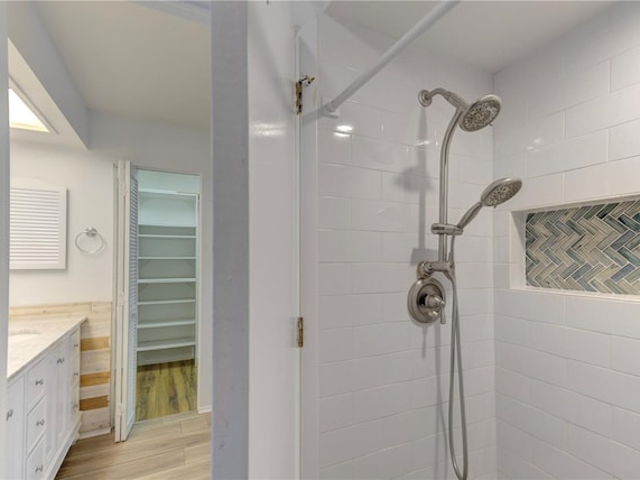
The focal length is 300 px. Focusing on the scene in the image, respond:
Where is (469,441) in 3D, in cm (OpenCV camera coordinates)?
(65, 87, 130)

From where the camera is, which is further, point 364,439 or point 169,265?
point 169,265

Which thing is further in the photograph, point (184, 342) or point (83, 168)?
point (184, 342)

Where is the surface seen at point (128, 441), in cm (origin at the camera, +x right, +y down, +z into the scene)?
(-135, 142, 216)

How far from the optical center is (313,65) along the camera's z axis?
1.03 m

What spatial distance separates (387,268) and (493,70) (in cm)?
109

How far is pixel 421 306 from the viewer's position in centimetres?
119

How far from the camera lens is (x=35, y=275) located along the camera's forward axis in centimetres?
224

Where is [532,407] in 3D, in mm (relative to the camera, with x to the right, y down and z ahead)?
(887, 697, 1242)

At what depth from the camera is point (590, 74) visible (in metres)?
1.10

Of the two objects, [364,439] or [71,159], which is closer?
[364,439]

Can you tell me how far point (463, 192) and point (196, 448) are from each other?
235 centimetres

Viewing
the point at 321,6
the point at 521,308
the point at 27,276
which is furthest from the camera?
the point at 27,276

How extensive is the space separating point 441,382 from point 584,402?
0.50 meters

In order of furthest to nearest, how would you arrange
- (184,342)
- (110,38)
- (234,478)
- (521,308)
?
(184,342)
(110,38)
(521,308)
(234,478)

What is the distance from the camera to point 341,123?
3.55ft

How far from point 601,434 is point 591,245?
0.68 m

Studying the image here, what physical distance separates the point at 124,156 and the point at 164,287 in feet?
5.85

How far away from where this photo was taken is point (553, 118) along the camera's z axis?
120 cm

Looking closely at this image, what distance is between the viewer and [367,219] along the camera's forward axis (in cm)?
112

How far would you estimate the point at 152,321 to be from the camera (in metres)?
3.60

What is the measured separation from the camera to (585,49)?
111cm

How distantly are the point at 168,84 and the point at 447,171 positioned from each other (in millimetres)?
1840
